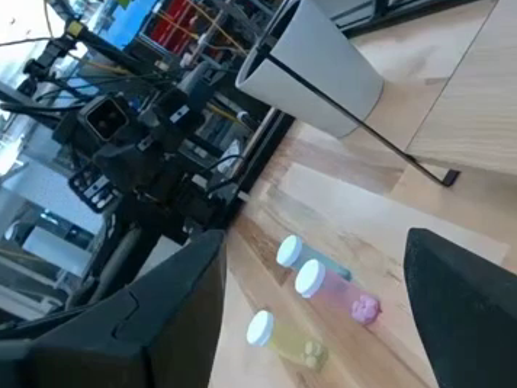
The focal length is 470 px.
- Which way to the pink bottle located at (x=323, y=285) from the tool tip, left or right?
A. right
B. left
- A. right
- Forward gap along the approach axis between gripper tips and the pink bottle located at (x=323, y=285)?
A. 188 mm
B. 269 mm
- A. 188 mm
